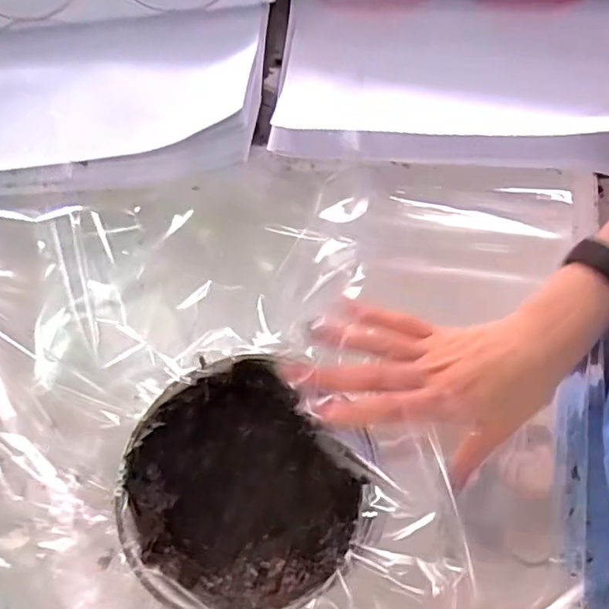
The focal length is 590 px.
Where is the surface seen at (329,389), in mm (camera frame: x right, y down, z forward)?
(20, 52, 356)

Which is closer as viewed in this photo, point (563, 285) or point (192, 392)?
point (563, 285)

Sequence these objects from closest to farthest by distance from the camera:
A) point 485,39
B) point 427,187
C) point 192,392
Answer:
point 192,392 → point 427,187 → point 485,39

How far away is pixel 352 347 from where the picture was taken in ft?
1.263

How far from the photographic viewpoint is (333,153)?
55.4 cm

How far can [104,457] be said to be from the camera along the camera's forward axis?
1.632 feet

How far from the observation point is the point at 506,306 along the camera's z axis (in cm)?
47.3

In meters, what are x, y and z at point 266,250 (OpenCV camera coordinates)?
(-0.026, -0.047, 0.567)

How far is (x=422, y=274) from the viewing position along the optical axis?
1.653ft

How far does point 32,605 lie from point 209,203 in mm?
349

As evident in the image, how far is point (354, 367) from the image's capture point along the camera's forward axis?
1.220 ft

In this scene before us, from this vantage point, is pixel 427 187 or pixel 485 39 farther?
pixel 485 39

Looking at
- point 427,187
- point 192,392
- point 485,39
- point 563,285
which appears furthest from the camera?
point 485,39

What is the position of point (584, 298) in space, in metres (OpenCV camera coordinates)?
(0.188, -0.004, 0.361)

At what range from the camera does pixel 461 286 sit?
1.613 feet

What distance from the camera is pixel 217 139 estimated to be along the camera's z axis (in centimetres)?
54.7

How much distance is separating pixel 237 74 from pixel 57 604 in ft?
1.512

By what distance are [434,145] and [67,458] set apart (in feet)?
1.318

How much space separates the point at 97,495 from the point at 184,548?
0.082m

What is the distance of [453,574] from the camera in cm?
34.7

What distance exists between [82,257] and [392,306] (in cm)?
27.9

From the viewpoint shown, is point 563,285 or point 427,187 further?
point 427,187
